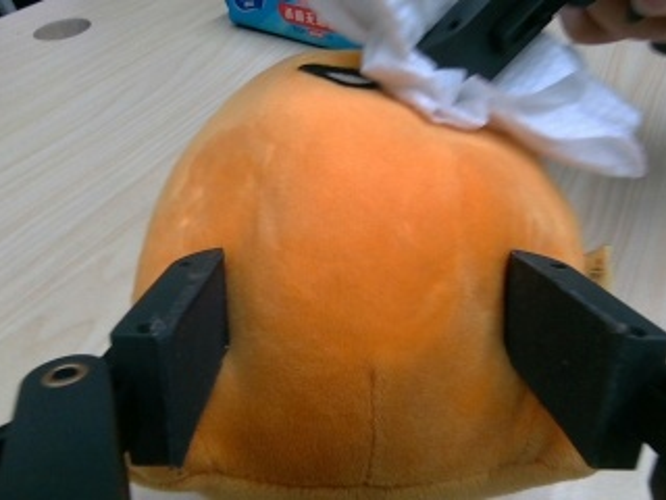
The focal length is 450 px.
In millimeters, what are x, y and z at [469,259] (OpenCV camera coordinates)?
(28, 2, 92)

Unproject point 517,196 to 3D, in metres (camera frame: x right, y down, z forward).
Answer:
(0.040, -0.012, 0.099)

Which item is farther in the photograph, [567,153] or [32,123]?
[32,123]

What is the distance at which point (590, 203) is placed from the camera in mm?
224

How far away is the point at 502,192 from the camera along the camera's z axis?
9.7 centimetres

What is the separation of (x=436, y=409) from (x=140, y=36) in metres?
0.40

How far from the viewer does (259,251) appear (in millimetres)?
90

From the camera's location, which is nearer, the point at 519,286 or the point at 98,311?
the point at 519,286

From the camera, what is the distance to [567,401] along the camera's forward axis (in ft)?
0.25

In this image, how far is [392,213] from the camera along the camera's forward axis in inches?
3.52

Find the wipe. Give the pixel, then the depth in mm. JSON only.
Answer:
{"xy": [519, 94], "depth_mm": 122}

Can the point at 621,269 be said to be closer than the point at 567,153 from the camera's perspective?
No

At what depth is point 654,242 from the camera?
20.5 cm

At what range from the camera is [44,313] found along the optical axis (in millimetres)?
188

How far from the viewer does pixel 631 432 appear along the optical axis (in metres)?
0.07

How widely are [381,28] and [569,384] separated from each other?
88mm

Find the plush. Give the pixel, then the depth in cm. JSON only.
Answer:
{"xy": [363, 303], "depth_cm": 8.8}

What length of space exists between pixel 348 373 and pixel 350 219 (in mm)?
30

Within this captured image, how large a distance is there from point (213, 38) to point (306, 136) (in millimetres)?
329
